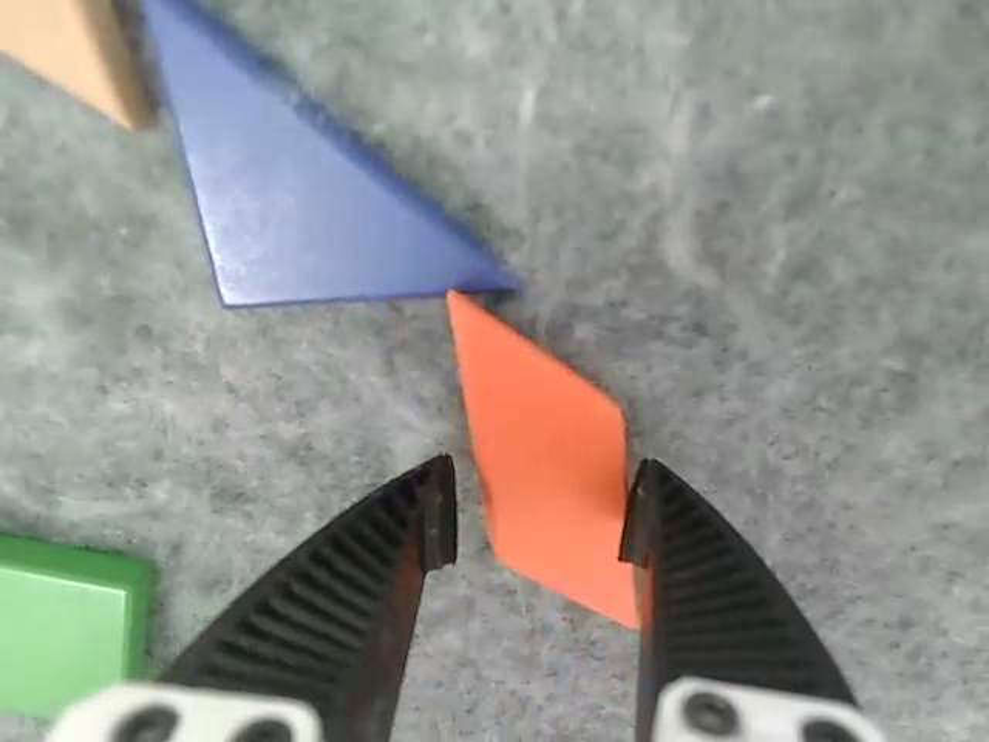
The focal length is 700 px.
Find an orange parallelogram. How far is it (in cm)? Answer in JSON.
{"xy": [544, 439], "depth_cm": 11.8}
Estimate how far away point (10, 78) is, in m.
0.11
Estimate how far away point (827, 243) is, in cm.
11.5
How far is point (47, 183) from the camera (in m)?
0.11
